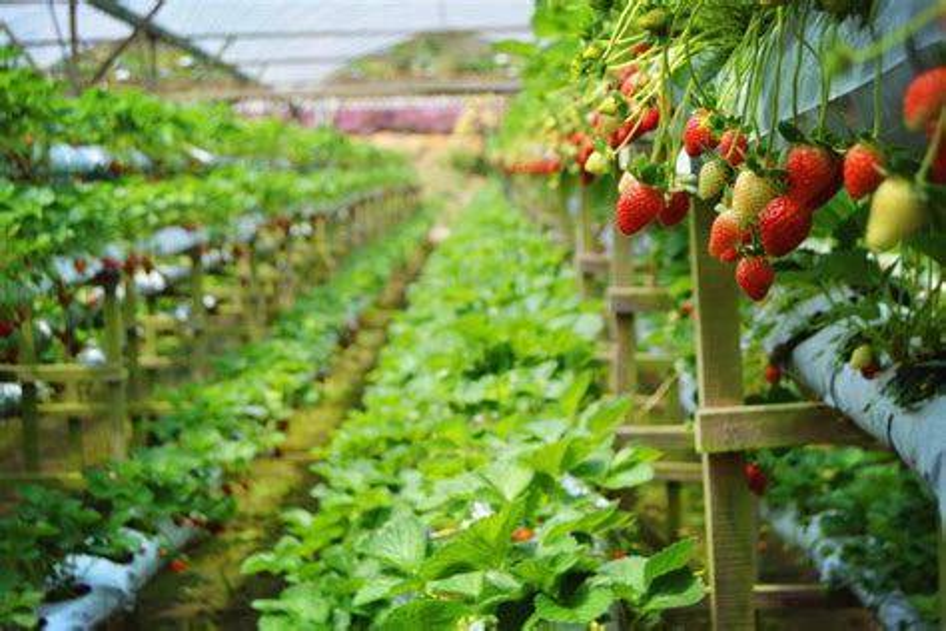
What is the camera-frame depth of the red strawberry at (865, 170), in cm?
115.5
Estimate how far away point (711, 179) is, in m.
1.59
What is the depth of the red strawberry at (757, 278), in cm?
157.3
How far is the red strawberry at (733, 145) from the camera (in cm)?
159.2
